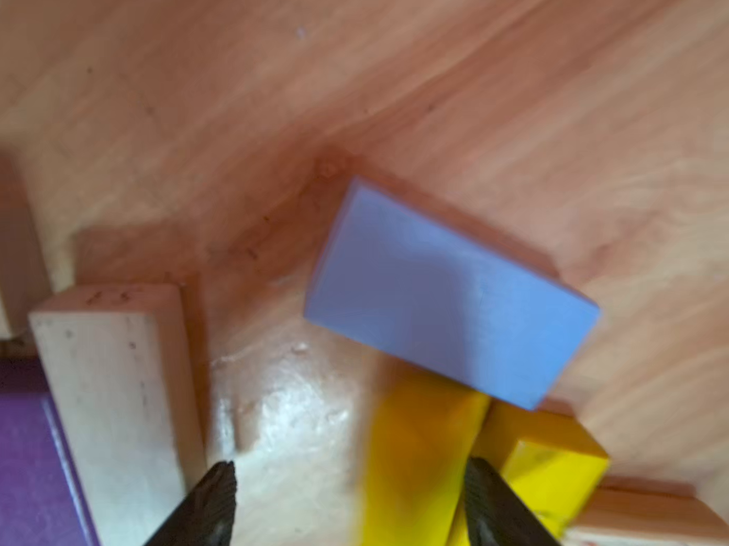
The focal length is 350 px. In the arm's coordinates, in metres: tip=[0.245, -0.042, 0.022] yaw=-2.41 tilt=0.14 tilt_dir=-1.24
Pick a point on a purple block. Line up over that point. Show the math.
Purple block: at (419, 292)
Where the gripper would land: (352, 450)
Gap right in the image ≈ 0.013 m
Gap up in the image ≈ 0.053 m
Image right, in the arm's axes = (cos(yaw), sin(yaw)) = (cos(-2.41), sin(-2.41)) = (-0.744, -0.668)
Image up, in the arm's axes = (-sin(yaw), cos(yaw)) = (0.668, -0.744)
Move = gap right × image right + gap up × image up = 0.013 × (-0.744, -0.668) + 0.053 × (0.668, -0.744) = (0.026, -0.048) m
New position = tip + move = (0.245, -0.042) + (0.026, -0.048) = (0.271, -0.090) m
Length of the move = √(0.026² + (-0.048)²) = 0.055 m
Lined up before the move (within 0.02 m)? 0.055 ≥ 0.02, so no
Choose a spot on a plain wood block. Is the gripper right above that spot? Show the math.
Plain wood block: at (108, 331)
Where the gripper would land: (352, 450)
Gap right in the image ≈ -0.051 m
Gap up in the image ≈ 0.046 m
Image right, in the arm's axes = (cos(yaw), sin(yaw)) = (cos(-2.41), sin(-2.41)) = (-0.744, -0.668)
Image up, in the arm's axes = (-sin(yaw), cos(yaw)) = (0.668, -0.744)
Move = gap right × image right + gap up × image up = -0.051 × (-0.744, -0.668) + 0.046 × (0.668, -0.744) = (0.069, 0.000) m
New position = tip + move = (0.245, -0.042) + (0.069, 0.000) = (0.314, -0.042) m
Length of the move = √(0.069² + 0.000²) = 0.069 m
Lined up (within 0.02 m)? 0.069 ≥ 0.02, so no
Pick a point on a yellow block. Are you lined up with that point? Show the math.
Yellow block: at (545, 453)
Where the gripper would land: (352, 450)
Gap right in the image ≈ 0.050 m
Gap up in the image ≈ 0.010 m
Image right, in the arm's axes = (cos(yaw), sin(yaw)) = (cos(-2.41), sin(-2.41)) = (-0.744, -0.668)
Image up, in the arm's axes = (-sin(yaw), cos(yaw)) = (0.668, -0.744)
Move = gap right × image right + gap up × image up = 0.050 × (-0.744, -0.668) + 0.010 × (0.668, -0.744) = (-0.031, -0.041) m
New position = tip + move = (0.245, -0.042) + (-0.031, -0.041) = (0.214, -0.083) m
Length of the move = √((-0.031)² + (-0.041)²) = 0.051 m
Lined up (within 0.02 m)? 0.051 ≥ 0.02, so no
